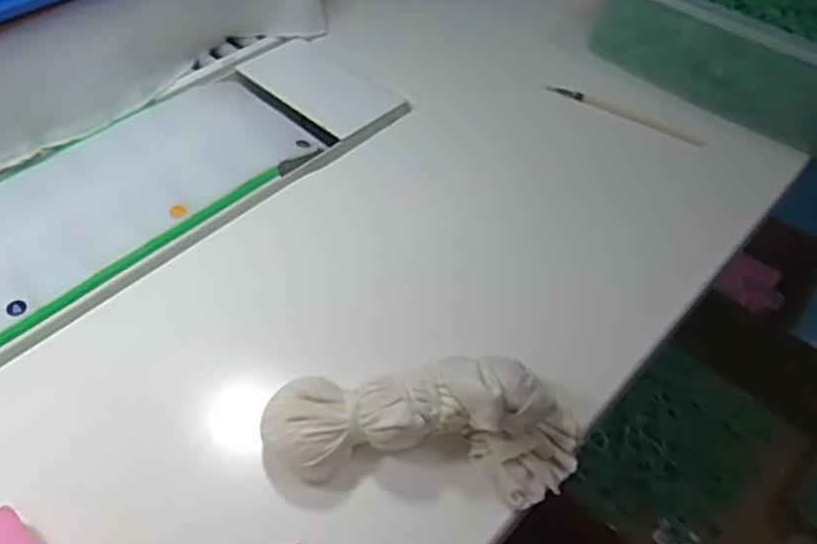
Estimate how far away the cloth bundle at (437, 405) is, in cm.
38.2
